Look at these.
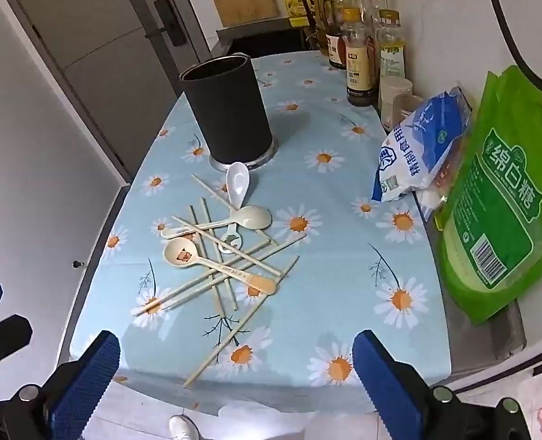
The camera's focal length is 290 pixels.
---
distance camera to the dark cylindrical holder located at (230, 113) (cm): 38
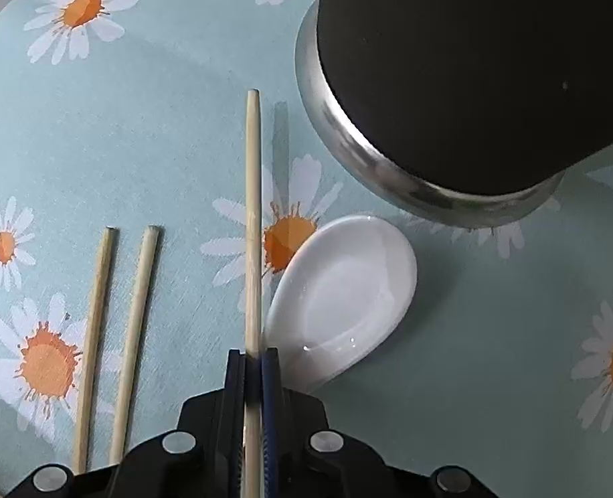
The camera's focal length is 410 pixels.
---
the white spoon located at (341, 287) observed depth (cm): 12
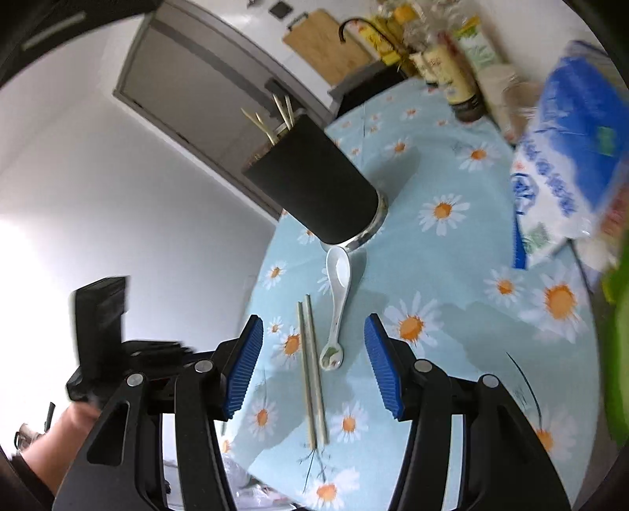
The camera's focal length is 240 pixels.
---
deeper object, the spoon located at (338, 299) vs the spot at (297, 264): spot at (297, 264)
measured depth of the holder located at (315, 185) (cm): 26
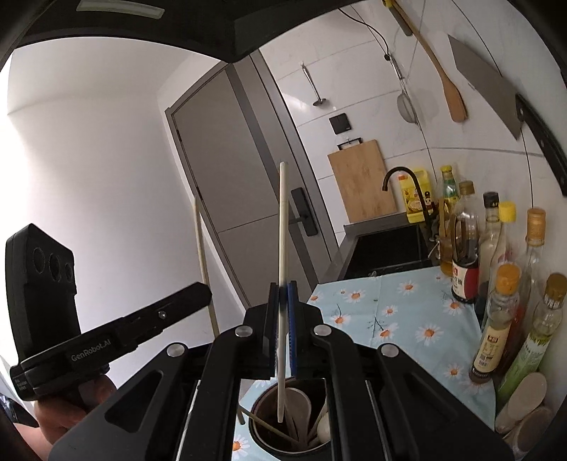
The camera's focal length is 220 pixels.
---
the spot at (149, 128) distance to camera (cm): 132
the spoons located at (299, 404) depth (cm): 19
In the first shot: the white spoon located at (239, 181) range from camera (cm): 42
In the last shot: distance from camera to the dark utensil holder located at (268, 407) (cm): 19
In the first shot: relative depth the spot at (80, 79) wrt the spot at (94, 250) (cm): -34
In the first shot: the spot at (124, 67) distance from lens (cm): 127
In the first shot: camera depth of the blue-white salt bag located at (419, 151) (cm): 33
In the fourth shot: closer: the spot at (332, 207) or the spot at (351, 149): spot at (351, 149)
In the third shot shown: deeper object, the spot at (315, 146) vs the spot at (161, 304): spot at (161, 304)
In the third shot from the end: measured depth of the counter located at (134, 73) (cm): 15
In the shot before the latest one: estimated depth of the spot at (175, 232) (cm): 137
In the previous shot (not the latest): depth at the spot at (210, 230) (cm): 156
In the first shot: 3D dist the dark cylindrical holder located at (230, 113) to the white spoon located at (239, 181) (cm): 10
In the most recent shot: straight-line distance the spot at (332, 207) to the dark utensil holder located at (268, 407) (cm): 104
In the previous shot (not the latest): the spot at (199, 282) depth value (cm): 142
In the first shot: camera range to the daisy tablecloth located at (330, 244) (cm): 34
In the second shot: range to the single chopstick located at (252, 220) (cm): 14
